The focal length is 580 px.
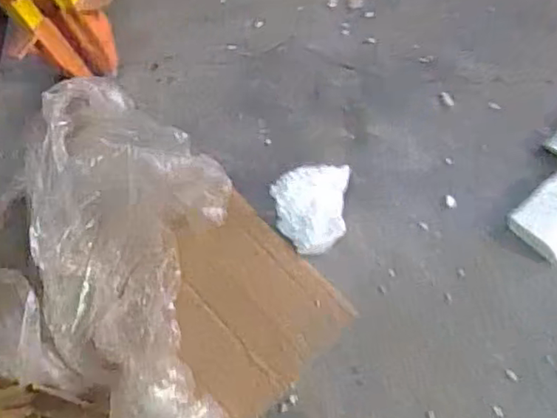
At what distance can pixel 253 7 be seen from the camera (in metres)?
0.866

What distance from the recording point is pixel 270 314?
27.78 inches

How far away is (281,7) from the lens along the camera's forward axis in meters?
0.861

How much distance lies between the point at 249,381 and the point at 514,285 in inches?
13.30

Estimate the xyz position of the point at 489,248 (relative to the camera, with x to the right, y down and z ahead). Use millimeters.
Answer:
(261, 49, 723)

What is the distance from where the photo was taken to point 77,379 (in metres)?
0.643

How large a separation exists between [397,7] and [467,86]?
16.2cm

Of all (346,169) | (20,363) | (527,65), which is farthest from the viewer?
(527,65)

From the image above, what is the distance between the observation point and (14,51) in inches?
28.40

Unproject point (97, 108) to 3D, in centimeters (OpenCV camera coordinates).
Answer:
(-23.2, -12.9, 75.1)

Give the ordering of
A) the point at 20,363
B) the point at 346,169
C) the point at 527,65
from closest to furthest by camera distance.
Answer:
the point at 20,363 < the point at 346,169 < the point at 527,65

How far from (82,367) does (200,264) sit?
0.176m

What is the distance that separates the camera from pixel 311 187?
70.8cm

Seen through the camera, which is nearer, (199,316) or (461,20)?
(199,316)

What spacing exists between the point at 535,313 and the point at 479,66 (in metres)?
0.341

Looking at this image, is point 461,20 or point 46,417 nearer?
point 46,417

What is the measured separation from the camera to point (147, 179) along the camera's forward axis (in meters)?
0.657

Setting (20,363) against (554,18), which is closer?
(20,363)

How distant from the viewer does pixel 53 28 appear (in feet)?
2.358

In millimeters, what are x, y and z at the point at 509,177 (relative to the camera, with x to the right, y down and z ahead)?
(296, -40, 748)

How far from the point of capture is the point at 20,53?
0.725m

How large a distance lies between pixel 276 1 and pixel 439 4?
0.789 feet

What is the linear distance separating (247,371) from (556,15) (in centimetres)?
64.0
